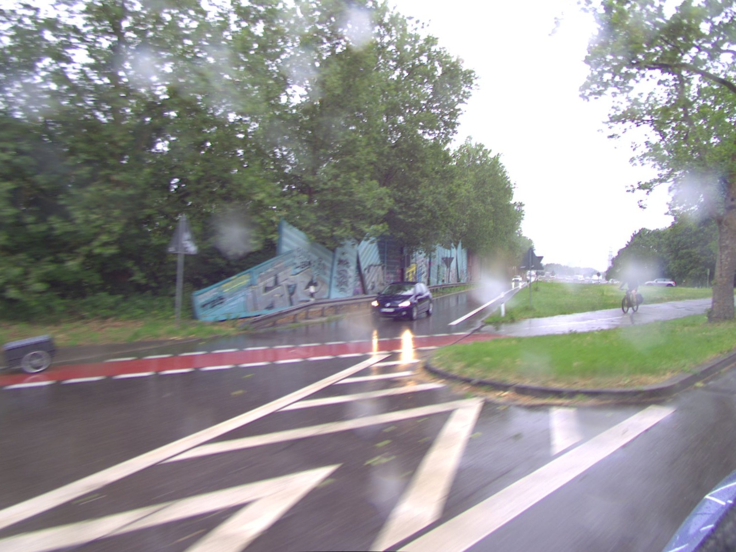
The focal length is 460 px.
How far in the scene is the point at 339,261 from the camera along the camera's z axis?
2283 cm

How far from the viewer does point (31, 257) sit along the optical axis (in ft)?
43.6

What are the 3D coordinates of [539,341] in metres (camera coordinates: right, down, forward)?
(3.72, 1.37, 10.09)

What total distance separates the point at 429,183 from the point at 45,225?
75.2 feet

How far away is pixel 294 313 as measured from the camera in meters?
18.5

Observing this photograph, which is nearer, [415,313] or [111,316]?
[111,316]

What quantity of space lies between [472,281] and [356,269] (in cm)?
3041

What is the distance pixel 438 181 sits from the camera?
30.8 metres

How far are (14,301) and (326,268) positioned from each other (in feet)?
41.0

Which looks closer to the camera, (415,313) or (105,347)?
(105,347)

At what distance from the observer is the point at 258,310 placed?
53.7 ft

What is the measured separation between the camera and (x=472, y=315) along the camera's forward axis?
62.2 ft

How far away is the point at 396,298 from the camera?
1753 cm

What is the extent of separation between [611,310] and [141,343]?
19.2m

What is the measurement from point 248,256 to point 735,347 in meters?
16.3

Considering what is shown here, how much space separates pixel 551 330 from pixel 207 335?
10.1 meters

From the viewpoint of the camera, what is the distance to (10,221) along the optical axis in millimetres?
13060

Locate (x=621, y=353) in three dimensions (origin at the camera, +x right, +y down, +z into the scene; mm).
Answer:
(4316, 1273, 7942)

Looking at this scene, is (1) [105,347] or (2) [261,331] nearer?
(1) [105,347]

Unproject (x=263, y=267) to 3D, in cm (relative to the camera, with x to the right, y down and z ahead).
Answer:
(-386, -31, 1676)

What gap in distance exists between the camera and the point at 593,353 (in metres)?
7.98

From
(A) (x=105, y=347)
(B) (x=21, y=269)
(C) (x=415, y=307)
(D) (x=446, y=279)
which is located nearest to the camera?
(A) (x=105, y=347)

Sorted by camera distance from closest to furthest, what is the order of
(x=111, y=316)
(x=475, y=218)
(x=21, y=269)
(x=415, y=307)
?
(x=21, y=269) → (x=111, y=316) → (x=415, y=307) → (x=475, y=218)
